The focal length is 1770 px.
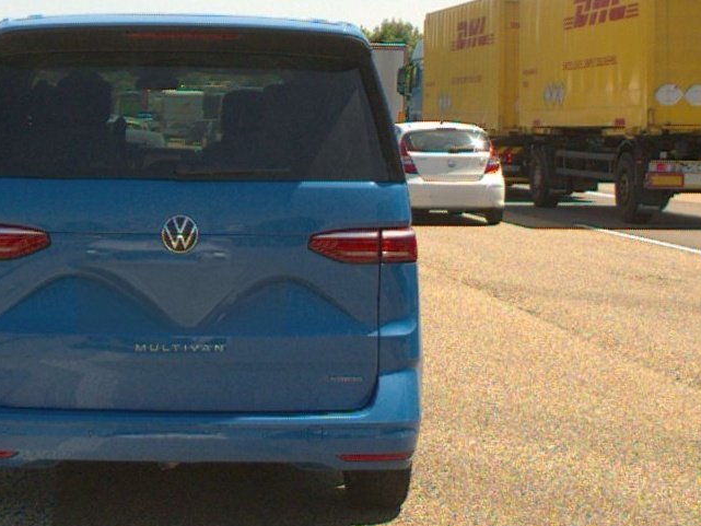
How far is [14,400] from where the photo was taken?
6178mm

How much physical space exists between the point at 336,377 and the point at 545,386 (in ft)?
14.2

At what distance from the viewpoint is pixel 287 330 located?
6263 mm

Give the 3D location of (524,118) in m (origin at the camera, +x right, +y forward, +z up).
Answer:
(3.26, 33.79, 2.61)

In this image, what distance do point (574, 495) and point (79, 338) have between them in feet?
7.55

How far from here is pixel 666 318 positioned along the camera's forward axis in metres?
14.2

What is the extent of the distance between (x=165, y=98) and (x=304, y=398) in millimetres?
1128

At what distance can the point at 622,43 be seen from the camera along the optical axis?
28.0m

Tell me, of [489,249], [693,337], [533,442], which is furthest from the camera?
[489,249]

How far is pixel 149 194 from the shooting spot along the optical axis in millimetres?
6168

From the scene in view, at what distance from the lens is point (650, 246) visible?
2218 centimetres

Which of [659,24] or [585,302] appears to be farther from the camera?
[659,24]

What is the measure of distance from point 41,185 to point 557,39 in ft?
85.6

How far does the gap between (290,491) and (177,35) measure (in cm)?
178

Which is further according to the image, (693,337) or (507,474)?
(693,337)

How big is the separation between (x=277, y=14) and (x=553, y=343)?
6.35 meters

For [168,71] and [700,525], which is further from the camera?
[700,525]

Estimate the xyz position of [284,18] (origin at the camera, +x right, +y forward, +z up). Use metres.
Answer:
(-0.25, 6.74, 0.89)

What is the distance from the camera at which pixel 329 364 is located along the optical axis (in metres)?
6.31

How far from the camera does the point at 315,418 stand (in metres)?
6.29

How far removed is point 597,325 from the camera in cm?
1371

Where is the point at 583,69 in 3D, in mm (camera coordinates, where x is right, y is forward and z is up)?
(3884, 30076, 3106)

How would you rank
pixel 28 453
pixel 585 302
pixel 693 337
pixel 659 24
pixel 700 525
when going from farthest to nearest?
1. pixel 659 24
2. pixel 585 302
3. pixel 693 337
4. pixel 700 525
5. pixel 28 453
